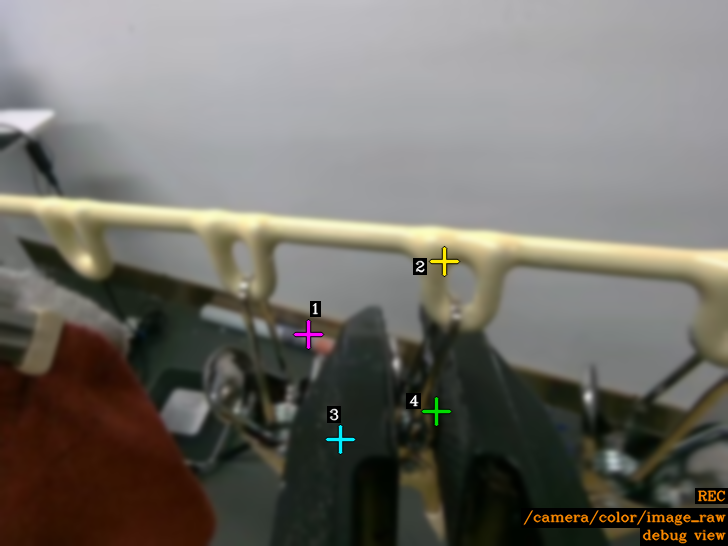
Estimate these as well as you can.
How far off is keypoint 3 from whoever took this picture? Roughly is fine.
That's 6 centimetres.
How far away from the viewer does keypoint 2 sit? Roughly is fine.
Close to 7 centimetres.
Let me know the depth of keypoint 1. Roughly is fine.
Keypoint 1 sits about 109 centimetres away.
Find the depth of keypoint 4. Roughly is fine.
It's 8 centimetres away.
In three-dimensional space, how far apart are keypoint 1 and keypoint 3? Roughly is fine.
approx 105 centimetres
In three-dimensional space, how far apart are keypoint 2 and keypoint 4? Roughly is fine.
Just about 3 centimetres.
